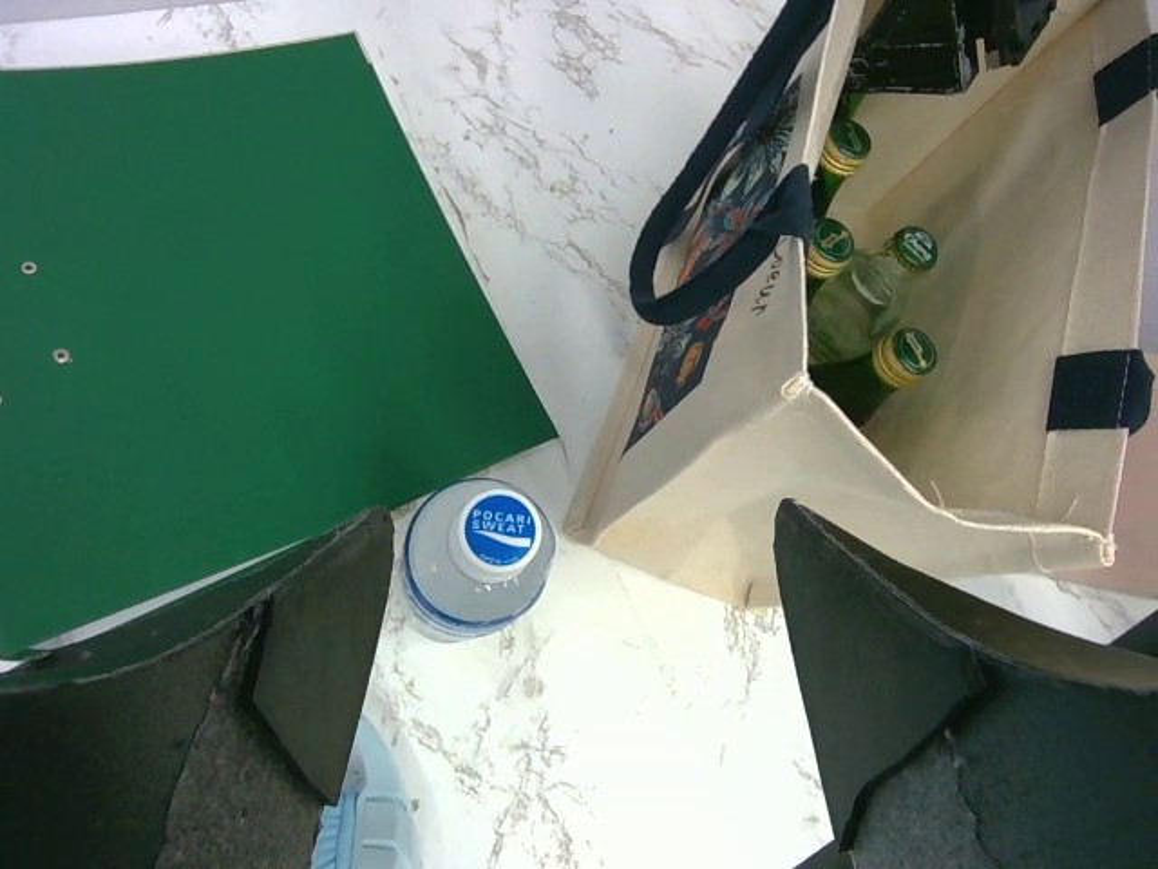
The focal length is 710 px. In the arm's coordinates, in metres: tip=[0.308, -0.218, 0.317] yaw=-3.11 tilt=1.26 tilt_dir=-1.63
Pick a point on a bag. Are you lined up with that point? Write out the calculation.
Bag: at (959, 435)
Going straight down, the gripper lands at: (493, 610)
Error right in the image ≈ 0.217 m
Error up in the image ≈ 0.084 m
Image right, in the arm's axes = (cos(yaw), sin(yaw)) = (cos(-3.11), sin(-3.11)) = (-1.000, -0.032)
Image up, in the arm's axes = (-sin(yaw), cos(yaw)) = (0.032, -1.000)
Move = error right × image right + error up × image up = 0.217 × (-1.000, -0.032) + 0.084 × (0.032, -1.000) = (-0.214, -0.091) m
Target = tip + move = (0.308, -0.218) + (-0.214, -0.091) = (0.094, -0.309) m
Length of the move = √((-0.214)² + (-0.091)²) = 0.233 m
Lined up (within 0.02 m)? 0.233 ≥ 0.02, so no
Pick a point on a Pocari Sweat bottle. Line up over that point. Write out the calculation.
Pocari Sweat bottle: at (474, 553)
Going straight down, the gripper lands at: (493, 610)
Error right in the image ≈ -0.012 m
Error up in the image ≈ 0.013 m
Image right, in the arm's axes = (cos(yaw), sin(yaw)) = (cos(-3.11), sin(-3.11)) = (-1.000, -0.032)
Image up, in the arm's axes = (-sin(yaw), cos(yaw)) = (0.032, -1.000)
Move = error right × image right + error up × image up = -0.012 × (-1.000, -0.032) + 0.013 × (0.032, -1.000) = (0.012, -0.013) m
Target = tip + move = (0.308, -0.218) + (0.012, -0.013) = (0.320, -0.231) m
Length of the move = √(0.012² + (-0.013)²) = 0.018 m
Lined up already (within 0.02 m)? 0.018 < 0.02, so yes
